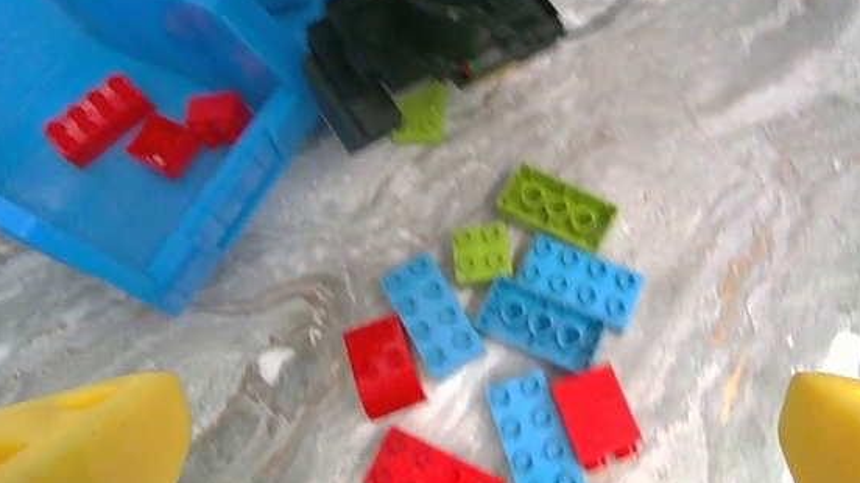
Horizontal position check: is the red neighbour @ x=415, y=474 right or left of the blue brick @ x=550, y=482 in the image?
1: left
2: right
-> 1: left
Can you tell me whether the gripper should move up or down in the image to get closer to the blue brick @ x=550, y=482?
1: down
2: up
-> 1: down
